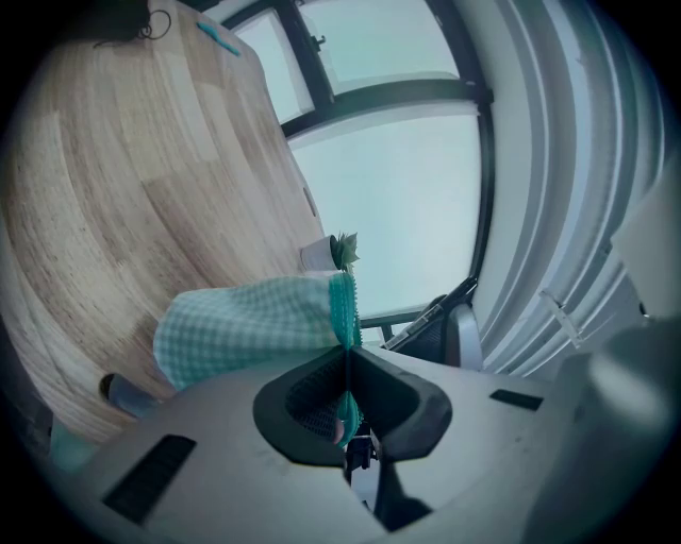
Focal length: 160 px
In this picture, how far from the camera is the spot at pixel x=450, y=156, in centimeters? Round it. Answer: 72 centimeters
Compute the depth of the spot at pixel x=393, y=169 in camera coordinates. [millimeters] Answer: 818 millimeters
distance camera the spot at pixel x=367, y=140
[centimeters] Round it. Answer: 74 centimeters
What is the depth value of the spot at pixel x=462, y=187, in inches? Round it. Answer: 32 inches
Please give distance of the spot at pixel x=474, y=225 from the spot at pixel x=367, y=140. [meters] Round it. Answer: 0.91 meters
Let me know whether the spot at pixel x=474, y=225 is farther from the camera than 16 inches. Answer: yes
